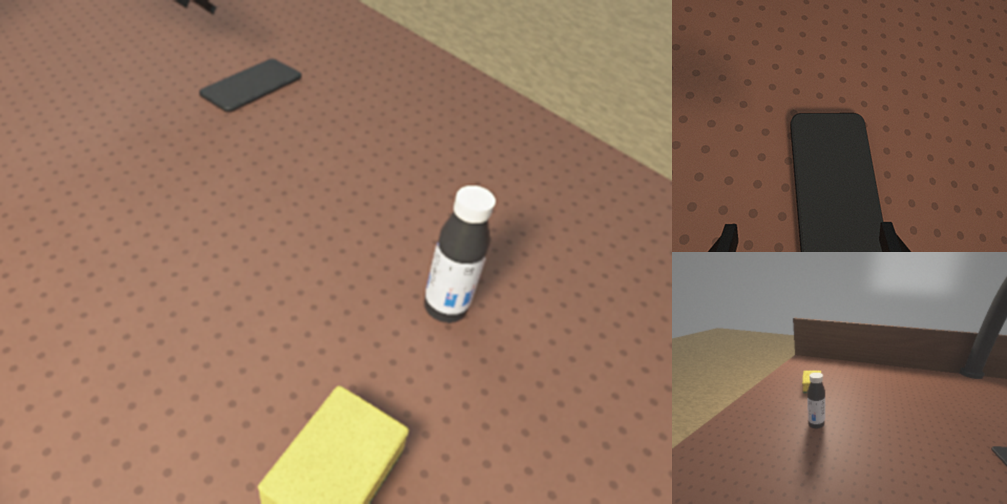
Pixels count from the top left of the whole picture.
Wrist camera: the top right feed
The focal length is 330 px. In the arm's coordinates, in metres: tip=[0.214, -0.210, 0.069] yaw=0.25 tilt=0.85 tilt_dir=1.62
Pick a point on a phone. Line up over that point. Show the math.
Phone: pixel (836, 198)
Where the gripper would land, going straight down: (777, 246)
Gap right in the image ≈ 0.046 m
Gap up in the image ≈ 0.035 m
Image right, in the arm's axes = (cos(yaw), sin(yaw)) = (cos(0.25), sin(0.25)) = (0.969, 0.247)
Image up, in the arm's axes = (-sin(yaw), cos(yaw)) = (-0.247, 0.969)
Move = gap right * image right + gap up * image up = 0.046 * (0.969, 0.247) + 0.035 * (-0.247, 0.969) = (0.036, 0.045) m
New position = tip + move = (0.214, -0.210) + (0.036, 0.045) = (0.250, -0.165) m
Length of the move = sqrt(0.036^2 + 0.045^2) = 0.058 m
Already lined up (within 0.02 m)? 0.058 >= 0.02, so no
